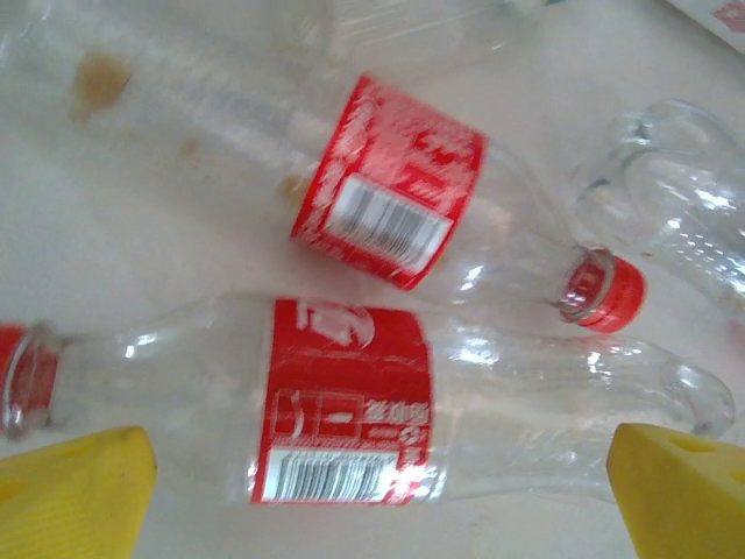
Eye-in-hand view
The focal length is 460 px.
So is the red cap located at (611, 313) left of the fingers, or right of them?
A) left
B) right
B) right
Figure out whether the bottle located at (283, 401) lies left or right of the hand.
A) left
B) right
A) left
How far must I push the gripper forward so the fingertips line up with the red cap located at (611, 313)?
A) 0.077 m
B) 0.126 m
A) 0.077 m
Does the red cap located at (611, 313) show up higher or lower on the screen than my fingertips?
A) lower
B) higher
B) higher
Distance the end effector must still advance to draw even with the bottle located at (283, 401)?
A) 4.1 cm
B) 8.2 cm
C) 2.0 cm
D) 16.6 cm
C) 2.0 cm
